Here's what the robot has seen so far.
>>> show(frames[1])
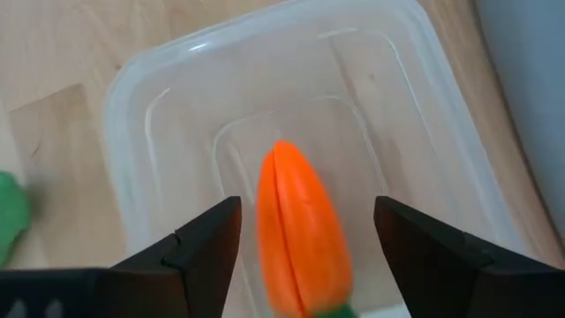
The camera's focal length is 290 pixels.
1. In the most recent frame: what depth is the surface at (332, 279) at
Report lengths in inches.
4.1
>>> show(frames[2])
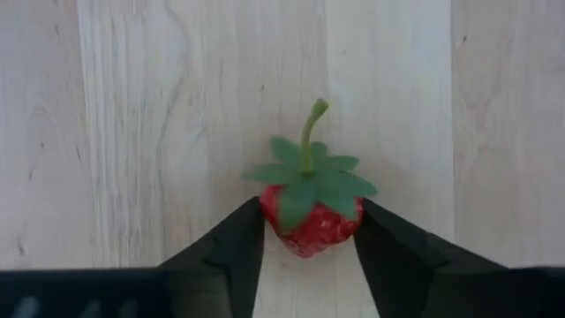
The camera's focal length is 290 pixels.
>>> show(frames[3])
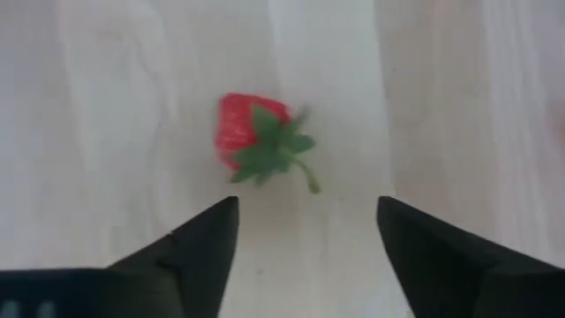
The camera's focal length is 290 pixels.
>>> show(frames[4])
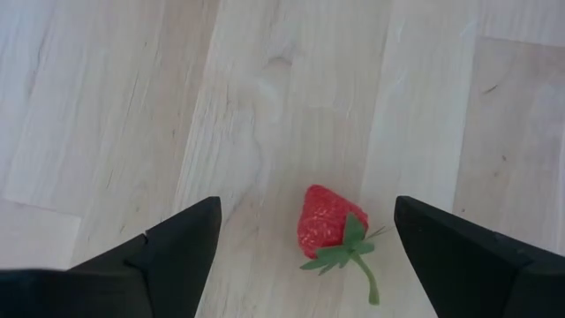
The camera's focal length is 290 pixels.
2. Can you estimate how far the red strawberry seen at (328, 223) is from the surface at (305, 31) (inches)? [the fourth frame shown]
4.1
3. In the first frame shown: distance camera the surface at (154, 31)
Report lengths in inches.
6.5
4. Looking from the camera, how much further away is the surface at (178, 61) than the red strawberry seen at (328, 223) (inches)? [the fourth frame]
1.3
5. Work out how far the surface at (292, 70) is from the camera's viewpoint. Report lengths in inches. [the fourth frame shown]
6.1
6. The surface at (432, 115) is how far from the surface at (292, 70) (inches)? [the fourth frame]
3.0
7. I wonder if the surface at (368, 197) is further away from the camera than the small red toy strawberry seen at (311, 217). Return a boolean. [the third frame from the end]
True
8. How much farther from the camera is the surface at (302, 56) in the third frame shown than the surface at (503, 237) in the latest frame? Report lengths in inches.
2.2
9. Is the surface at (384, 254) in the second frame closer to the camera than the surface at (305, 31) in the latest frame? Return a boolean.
True
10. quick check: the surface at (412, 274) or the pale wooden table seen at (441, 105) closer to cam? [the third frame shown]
surface at (412, 274)
